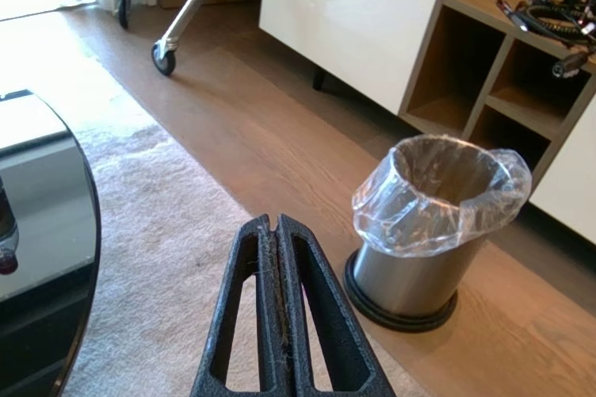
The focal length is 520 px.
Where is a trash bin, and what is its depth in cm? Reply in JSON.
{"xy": [416, 214], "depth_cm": 78.8}
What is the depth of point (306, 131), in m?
1.458
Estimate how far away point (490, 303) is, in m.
1.062
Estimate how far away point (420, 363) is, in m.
0.957
